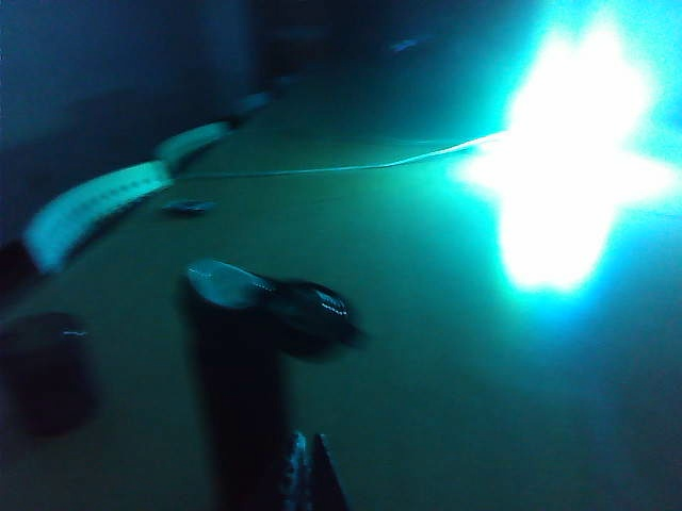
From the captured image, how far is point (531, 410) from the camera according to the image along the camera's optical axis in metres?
0.48

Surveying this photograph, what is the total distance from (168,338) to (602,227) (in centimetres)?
76.3

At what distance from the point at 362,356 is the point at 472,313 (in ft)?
0.56

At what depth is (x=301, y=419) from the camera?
487 millimetres

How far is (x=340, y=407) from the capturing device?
1.641 feet

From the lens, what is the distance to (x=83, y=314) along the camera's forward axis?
707 mm

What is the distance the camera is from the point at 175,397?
530 millimetres

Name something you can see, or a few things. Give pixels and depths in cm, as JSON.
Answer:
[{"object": "black thermos cup", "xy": [240, 384], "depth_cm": 31.4}]

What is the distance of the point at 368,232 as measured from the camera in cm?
93.3

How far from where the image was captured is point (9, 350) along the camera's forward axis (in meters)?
0.45

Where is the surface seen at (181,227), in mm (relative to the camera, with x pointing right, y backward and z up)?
(-346, -1016, 56)

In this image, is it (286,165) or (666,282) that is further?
(286,165)

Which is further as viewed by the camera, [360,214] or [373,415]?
[360,214]

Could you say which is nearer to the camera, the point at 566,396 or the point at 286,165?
the point at 566,396

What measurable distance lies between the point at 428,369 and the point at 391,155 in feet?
3.25

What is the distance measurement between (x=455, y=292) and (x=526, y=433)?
273 mm

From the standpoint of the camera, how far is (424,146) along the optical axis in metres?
1.52

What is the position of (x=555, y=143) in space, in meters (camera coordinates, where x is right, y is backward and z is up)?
(0.620, -1.447, 0.330)
